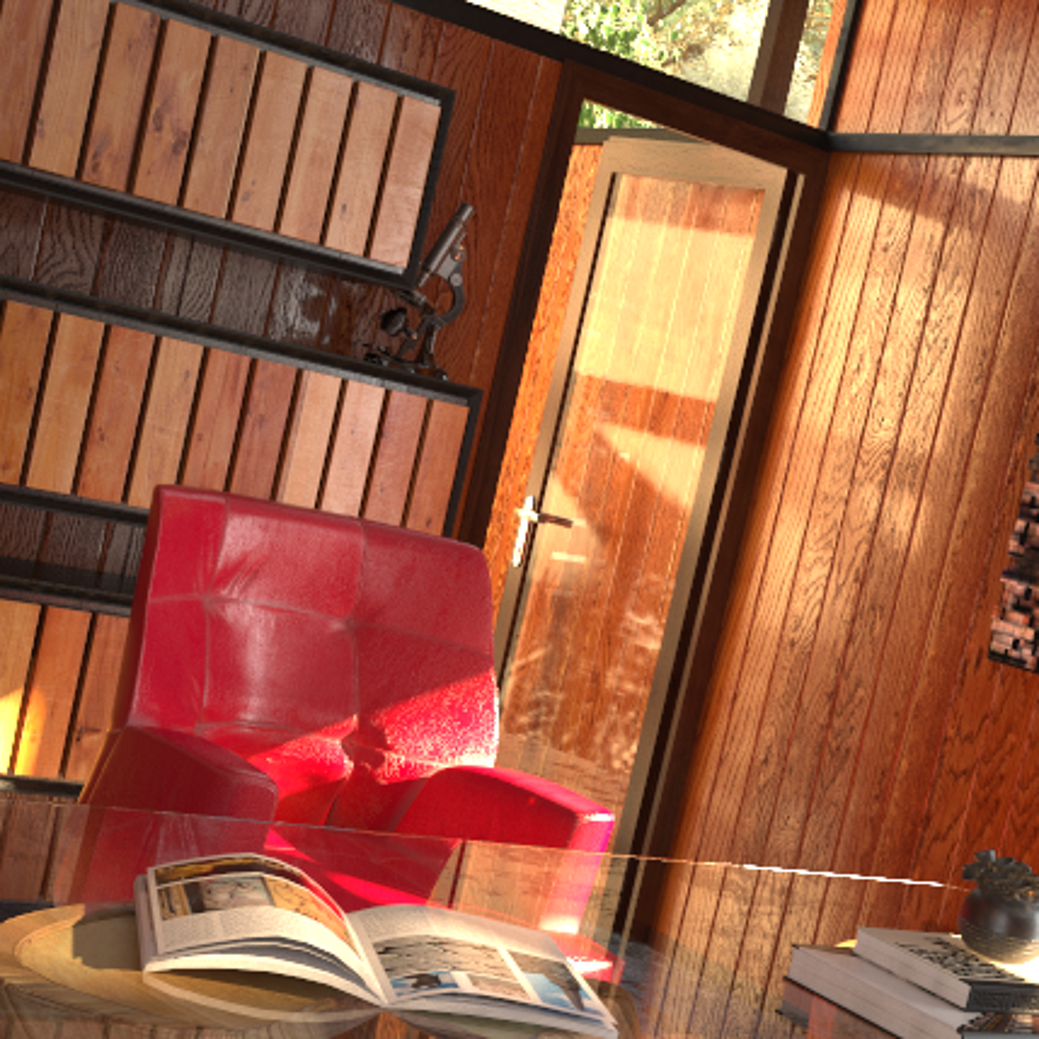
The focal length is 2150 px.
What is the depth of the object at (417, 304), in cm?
425.7
